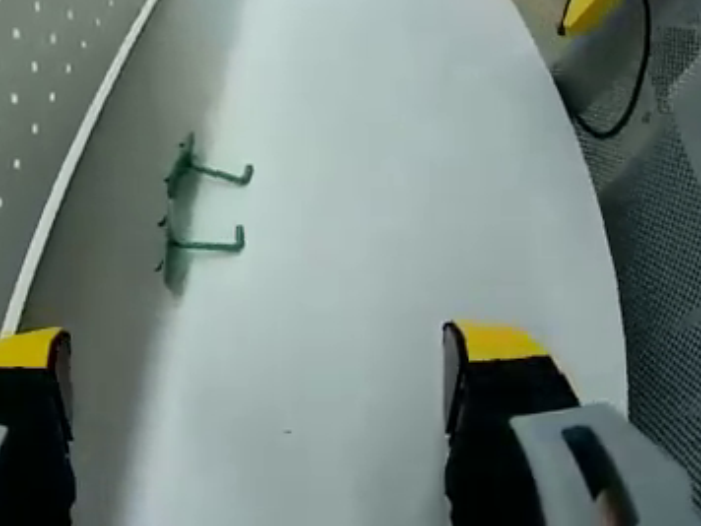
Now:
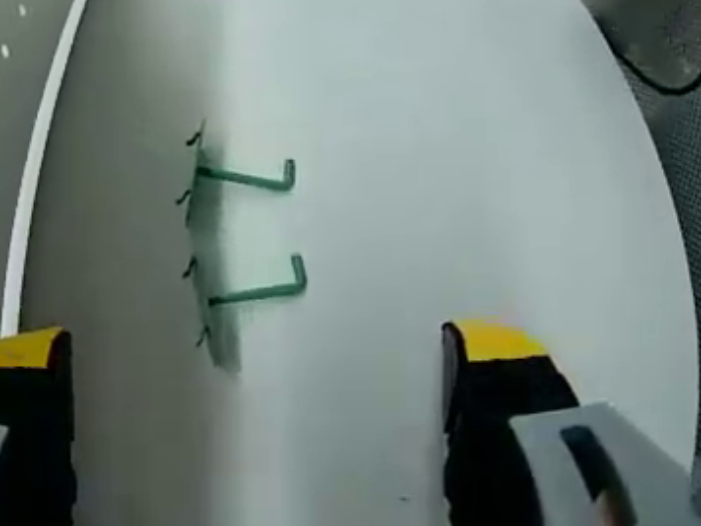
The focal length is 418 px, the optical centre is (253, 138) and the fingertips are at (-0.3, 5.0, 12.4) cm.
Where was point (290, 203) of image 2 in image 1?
[245, 193]
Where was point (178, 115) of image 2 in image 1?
[179, 126]
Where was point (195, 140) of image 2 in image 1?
[186, 144]
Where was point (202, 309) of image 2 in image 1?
[165, 248]
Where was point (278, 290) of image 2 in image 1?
[221, 246]
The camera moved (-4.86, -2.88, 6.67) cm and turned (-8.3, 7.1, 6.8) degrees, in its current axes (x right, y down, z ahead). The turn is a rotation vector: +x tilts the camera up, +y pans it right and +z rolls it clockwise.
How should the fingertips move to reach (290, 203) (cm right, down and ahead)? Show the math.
Match in image 1: (245, 193)
Lens distortion: small
Without the rotation = (245, 193) rotated by (8.3, -7.1, -6.8) degrees = (196, 136)
Parallax in x = 196 - 290 = -94 px
Pixels from centre = 196 - 253 = -57 px
Depth = (focal length × move right - pixels from centre × move ahead) / parallax = (418 × (-4.86) - (-57) × 6.67) / (-94) = (-2031.48 - (-380.19)) / (-94) = -1651.29 / (-94) = 17.6 cm
Right of the camera = (x - centre x) × depth / focal length = (290 - 253) × 17.6 / 418 = 1.6 cm
Down from the camera = (y - centre y) × depth / focal length = (203 - 138) × 17.6 / 418 = 2.7 cm
Offset = (right, down, depth) - fingertips = (1.6, 2.7, 17.6) - (-0.3, 5.0, 12.4) = (1.9, -2.3, 5.2) cm
Would the fingertips close on that exact spot? no
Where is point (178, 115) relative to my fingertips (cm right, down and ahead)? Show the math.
Match in image 1: (179, 126)
Lens distortion: small
Without the rotation = (179, 126) rotated by (8.3, -7.1, -6.8) degrees = (118, 76)
Parallax in x = 118 - 178 = -60 px
Pixels from centre = 118 - 253 = -135 px
Depth = (focal length × move right - pixels from centre × move ahead) / parallax = (418 × (-4.86) - (-135) × 6.67) / (-60) = (-2031.48 - (-900.45)) / (-60) = -1131.03 / (-60) = 18.9 cm
Right of the camera = (x - centre x) × depth / focal length = (178 - 253) × 18.9 / 418 = -3.4 cm
Down from the camera = (y - centre y) × depth / focal length = (115 - 138) × 18.9 / 418 = -1.0 cm
Offset = (right, down, depth) - fingertips = (-3.4, -1.0, 18.9) - (-0.3, 5.0, 12.4) = (-3.1, -6.0, 6.5) cm
Would the fingertips close on that exact spot? no
